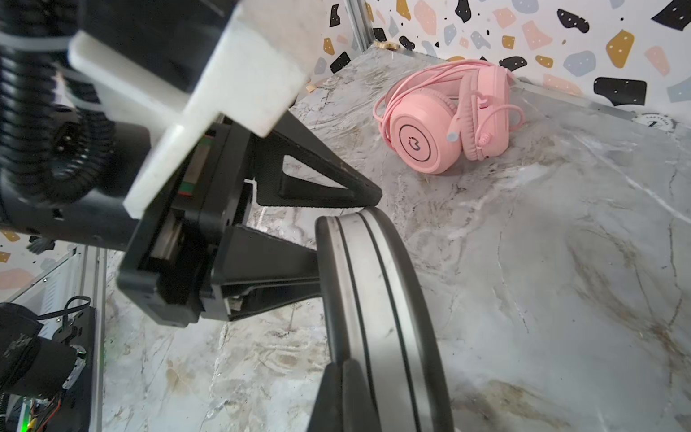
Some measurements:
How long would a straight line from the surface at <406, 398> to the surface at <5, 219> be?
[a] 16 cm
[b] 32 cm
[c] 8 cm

a

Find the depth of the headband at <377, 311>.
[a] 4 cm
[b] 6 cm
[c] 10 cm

c

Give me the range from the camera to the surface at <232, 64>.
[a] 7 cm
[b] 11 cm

a

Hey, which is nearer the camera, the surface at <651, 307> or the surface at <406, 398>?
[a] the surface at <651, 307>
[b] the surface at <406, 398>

b

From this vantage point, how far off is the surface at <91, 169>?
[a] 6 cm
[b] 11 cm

b

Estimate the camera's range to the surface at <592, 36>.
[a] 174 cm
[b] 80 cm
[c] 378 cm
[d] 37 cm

d

